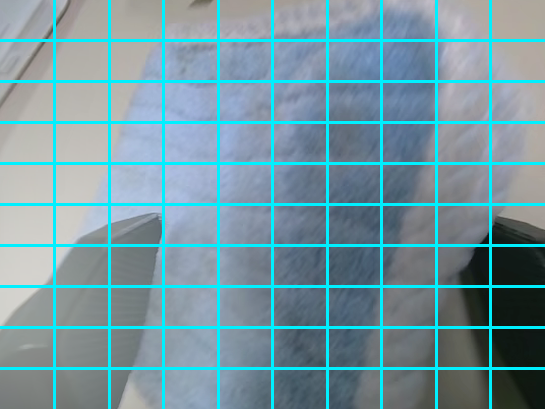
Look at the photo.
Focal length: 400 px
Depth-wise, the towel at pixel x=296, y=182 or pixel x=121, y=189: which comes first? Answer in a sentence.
Checking the towel at pixel x=296, y=182 against pixel x=121, y=189, the one with less depth is the towel at pixel x=296, y=182.
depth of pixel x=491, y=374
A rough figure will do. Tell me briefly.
Pixel x=491, y=374 has a depth from the camera of 8cm.
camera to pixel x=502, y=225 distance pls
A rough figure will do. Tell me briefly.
From the viewpoint of this photo, pixel x=502, y=225 is 7cm away.
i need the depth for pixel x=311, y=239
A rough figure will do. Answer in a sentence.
From where the picture was taken, pixel x=311, y=239 is about 7cm away.
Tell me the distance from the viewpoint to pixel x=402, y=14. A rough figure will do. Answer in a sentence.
By my estimate, pixel x=402, y=14 is 7cm from the camera.
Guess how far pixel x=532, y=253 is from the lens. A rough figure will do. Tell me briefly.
The camera sees pixel x=532, y=253 at a depth of 7cm.
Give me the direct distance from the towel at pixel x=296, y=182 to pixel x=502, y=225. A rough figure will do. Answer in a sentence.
The vector from the towel at pixel x=296, y=182 to pixel x=502, y=225 has a length of 4cm.
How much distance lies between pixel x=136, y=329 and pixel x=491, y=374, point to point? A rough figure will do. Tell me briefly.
The real-world distance between pixel x=136, y=329 and pixel x=491, y=374 is approximately 7cm.
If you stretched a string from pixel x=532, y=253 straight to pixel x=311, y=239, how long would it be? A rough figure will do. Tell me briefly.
The Euclidean distance from pixel x=532, y=253 to pixel x=311, y=239 measures 4cm.
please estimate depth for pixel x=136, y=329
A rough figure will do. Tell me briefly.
From the lens, pixel x=136, y=329 is about 8cm away.
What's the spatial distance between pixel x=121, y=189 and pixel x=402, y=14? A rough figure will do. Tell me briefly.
The straight-line distance between pixel x=121, y=189 and pixel x=402, y=14 is 10cm.
